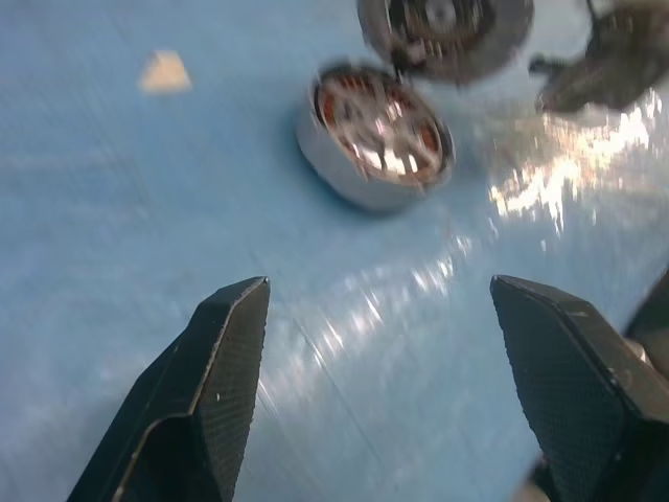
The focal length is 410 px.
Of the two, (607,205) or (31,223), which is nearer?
(31,223)

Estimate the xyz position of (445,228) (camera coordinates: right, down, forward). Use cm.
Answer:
(6.9, -1.7, 26.1)

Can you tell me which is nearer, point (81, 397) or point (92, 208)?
point (81, 397)

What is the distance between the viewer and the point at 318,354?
0.187 meters

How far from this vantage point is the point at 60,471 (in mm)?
131

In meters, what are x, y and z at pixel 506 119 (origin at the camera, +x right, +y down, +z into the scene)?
(0.148, -0.119, 0.354)

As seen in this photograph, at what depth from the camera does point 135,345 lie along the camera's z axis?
0.155m

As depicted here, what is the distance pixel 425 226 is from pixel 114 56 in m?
0.197

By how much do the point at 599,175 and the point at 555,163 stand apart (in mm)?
64

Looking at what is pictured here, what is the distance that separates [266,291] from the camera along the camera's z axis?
10.2 cm

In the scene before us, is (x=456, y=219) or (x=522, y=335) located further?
(x=456, y=219)

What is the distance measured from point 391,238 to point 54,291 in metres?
0.163

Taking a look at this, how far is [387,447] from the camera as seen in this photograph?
182 millimetres

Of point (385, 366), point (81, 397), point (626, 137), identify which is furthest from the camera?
point (626, 137)

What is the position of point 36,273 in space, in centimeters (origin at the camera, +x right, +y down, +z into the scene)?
(-11.3, 0.7, 15.1)

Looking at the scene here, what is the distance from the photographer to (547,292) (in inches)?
3.31

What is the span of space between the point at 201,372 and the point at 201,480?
0.66 inches

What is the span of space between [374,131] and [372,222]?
0.171 feet

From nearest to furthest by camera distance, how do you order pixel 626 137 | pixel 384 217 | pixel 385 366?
1. pixel 385 366
2. pixel 384 217
3. pixel 626 137

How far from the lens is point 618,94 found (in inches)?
10.06

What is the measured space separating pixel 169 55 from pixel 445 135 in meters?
0.169

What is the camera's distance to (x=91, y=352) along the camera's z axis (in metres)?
0.148

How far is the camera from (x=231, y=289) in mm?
91
